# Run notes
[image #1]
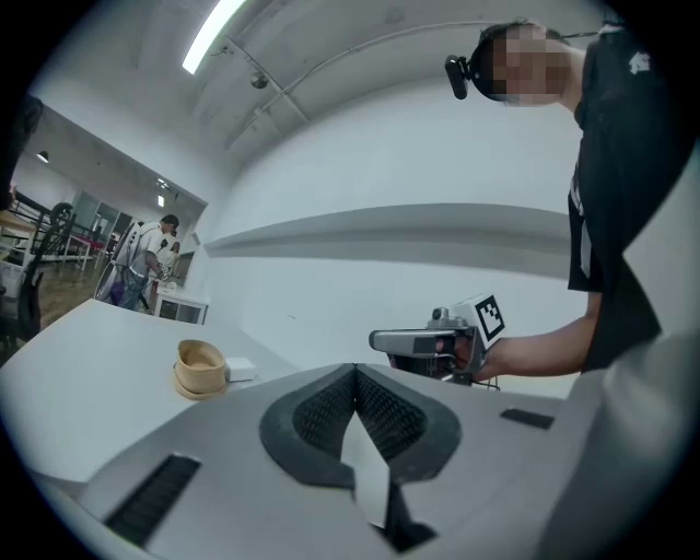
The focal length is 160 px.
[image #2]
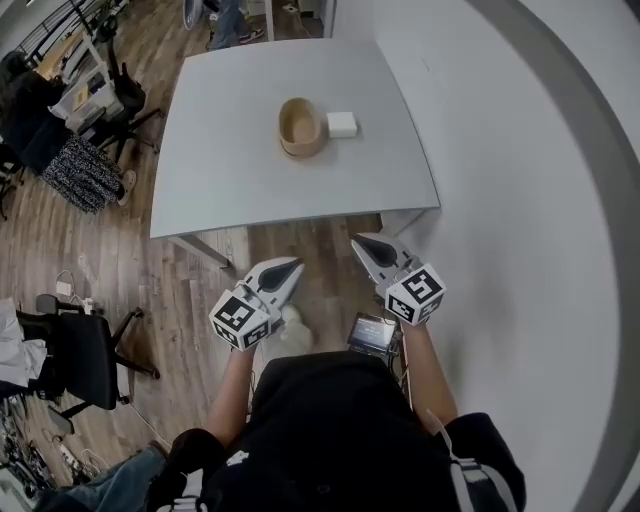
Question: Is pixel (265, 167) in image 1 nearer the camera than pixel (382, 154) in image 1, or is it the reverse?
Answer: Pixel (382, 154) in image 1, it seems.

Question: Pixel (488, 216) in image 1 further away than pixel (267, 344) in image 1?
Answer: no

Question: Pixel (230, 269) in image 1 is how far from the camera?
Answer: Roughly 1.481 m from the viewpoint.

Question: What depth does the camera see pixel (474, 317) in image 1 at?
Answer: 0.182 m.

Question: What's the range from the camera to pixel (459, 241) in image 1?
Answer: Pixel (459, 241) in image 1 sits about 0.562 m away.

